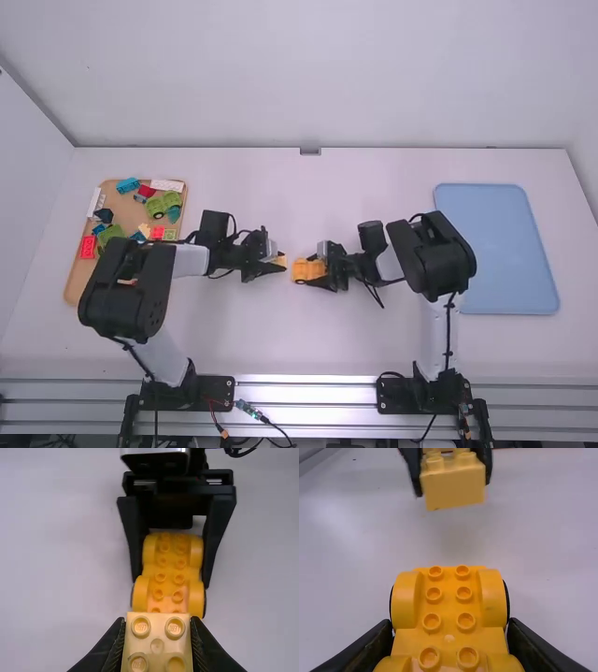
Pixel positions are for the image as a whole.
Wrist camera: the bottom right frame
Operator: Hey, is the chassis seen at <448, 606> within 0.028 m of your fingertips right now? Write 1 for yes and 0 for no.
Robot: 1
